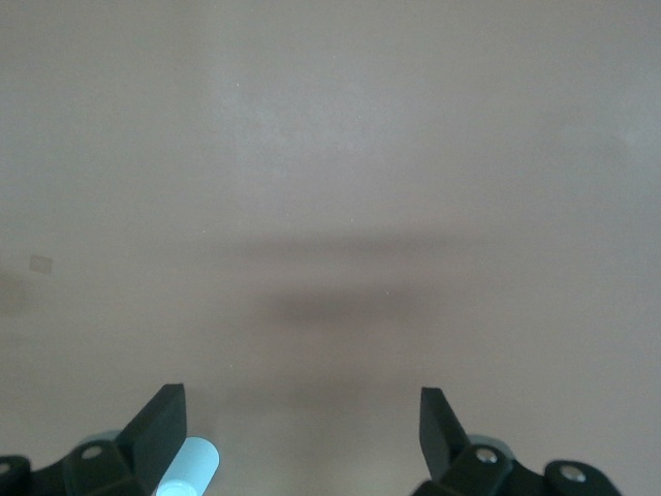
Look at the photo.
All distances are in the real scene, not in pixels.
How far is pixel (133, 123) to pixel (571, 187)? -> It comes to 60.8 cm.
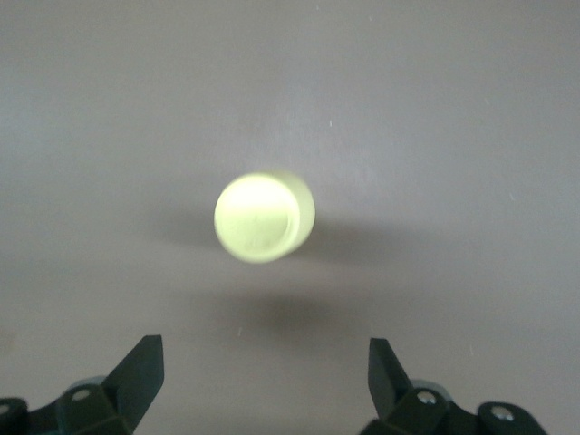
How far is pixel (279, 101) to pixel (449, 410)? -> It comes to 26.0 cm.
